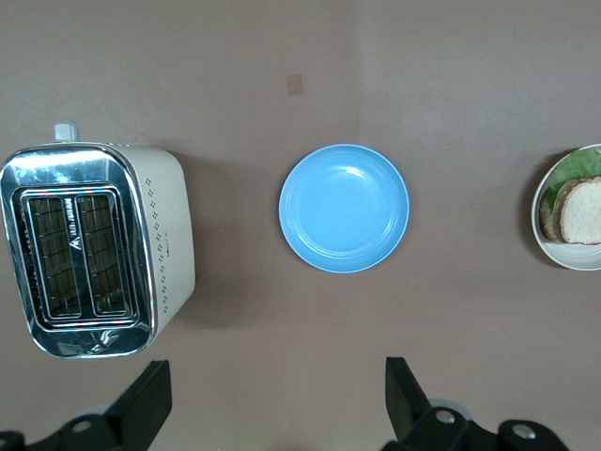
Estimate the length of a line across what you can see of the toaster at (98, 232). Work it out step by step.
Actual size: about 24.4 cm
Edges: (86, 142), (116, 354)
Size in pixels = sqrt((116 - 86)^2 + (354 - 142)^2) = 214 px
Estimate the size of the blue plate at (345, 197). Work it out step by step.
Actual size: about 19.9 cm
Edges: (279, 208), (408, 208)
Size in pixels = 408 - 279 = 129 px
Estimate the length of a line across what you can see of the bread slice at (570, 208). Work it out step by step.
Actual size: about 9.3 cm
Edges: (570, 180), (570, 242)
Size in pixels = 242 - 180 = 62 px
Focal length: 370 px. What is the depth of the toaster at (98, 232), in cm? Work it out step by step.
Distance = focal length * actual size / size in pixels = 370 * 24.4 / 214 = 42.2 cm
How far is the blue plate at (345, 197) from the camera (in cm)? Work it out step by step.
Distance = focal length * actual size / size in pixels = 370 * 19.9 / 129 = 57.1 cm
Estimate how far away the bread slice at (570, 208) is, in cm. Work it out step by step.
Distance = focal length * actual size / size in pixels = 370 * 9.3 / 62 = 55.5 cm
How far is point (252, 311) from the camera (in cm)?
61.0
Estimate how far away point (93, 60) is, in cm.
53.3
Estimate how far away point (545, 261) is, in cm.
59.9
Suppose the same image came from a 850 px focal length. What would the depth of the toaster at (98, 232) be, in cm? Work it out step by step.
Distance = focal length * actual size / size in pixels = 850 * 24.4 / 214 = 96.9 cm
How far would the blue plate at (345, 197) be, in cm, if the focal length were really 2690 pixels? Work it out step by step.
Distance = focal length * actual size / size in pixels = 2690 * 19.9 / 129 = 415.0 cm
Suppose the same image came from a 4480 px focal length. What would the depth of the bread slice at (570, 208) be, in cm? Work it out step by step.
Distance = focal length * actual size / size in pixels = 4480 * 9.3 / 62 = 672.0 cm
